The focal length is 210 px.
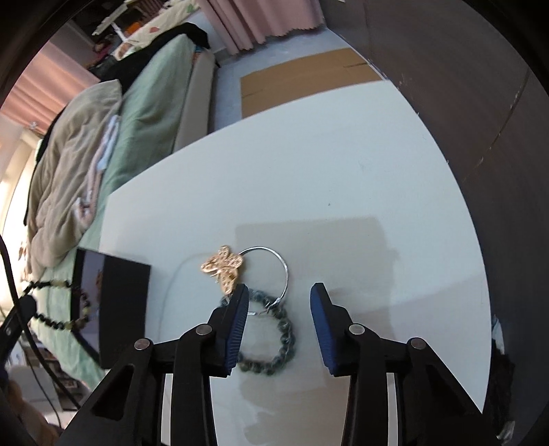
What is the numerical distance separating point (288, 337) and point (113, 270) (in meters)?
0.162

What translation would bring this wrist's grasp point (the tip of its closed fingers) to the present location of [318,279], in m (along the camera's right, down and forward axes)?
(0.026, -0.008, 0.008)

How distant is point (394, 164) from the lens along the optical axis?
5.35 inches

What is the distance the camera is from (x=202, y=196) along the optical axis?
0.633 feet

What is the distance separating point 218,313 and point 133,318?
0.483 feet

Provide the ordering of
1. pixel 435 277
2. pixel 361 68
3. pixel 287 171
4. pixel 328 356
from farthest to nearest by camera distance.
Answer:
pixel 361 68, pixel 287 171, pixel 435 277, pixel 328 356

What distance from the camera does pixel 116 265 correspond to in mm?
152

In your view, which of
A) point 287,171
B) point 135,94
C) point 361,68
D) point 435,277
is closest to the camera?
point 435,277

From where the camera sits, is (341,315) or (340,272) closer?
(341,315)

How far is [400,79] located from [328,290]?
89.7cm

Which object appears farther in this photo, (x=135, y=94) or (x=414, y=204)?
(x=135, y=94)

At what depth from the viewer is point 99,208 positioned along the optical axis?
11.65 inches

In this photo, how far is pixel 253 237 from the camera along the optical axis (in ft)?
0.531

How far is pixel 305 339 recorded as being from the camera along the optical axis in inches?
5.07

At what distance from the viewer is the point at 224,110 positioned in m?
0.916

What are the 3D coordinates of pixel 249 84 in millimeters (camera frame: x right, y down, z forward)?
(-153, -820, 925)

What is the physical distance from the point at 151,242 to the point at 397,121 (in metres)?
0.272

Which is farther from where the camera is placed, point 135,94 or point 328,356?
point 135,94

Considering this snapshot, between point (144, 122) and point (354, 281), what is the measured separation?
0.583m

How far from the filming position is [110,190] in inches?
12.07

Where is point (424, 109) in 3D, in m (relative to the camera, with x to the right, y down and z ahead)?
(0.512, -0.442, 0.506)

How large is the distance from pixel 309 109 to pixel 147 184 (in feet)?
0.715

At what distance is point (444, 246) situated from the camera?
11.0cm

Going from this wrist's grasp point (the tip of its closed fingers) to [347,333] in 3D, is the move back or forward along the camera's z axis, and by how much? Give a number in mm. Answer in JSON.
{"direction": "back", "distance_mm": 55}

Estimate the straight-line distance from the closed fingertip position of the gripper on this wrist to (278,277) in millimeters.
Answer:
20

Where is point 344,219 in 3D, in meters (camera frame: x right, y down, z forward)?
(0.046, -0.012, 0.141)

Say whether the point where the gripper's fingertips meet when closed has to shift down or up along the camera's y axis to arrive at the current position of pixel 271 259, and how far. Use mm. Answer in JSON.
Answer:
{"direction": "up", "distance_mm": 19}
